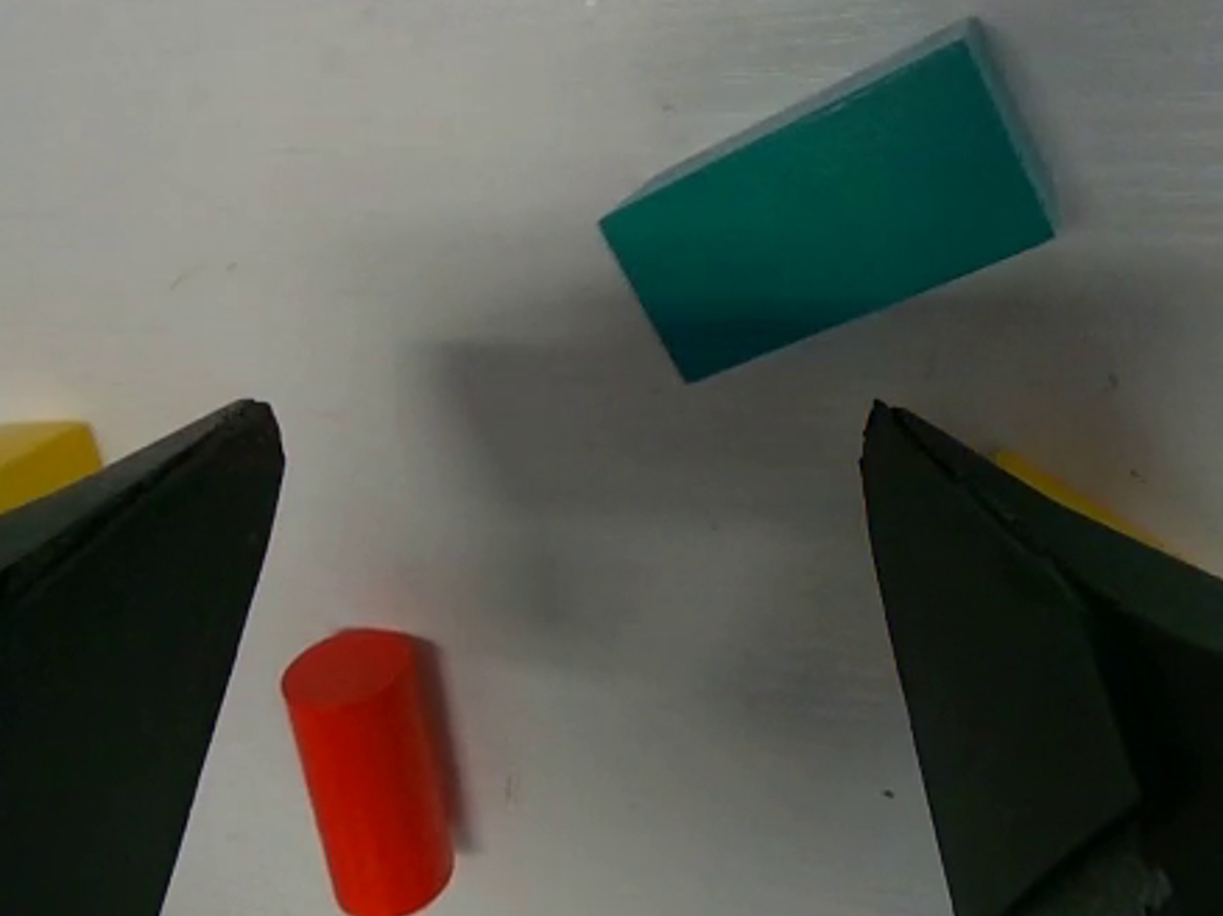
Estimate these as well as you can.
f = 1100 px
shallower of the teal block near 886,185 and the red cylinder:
the teal block
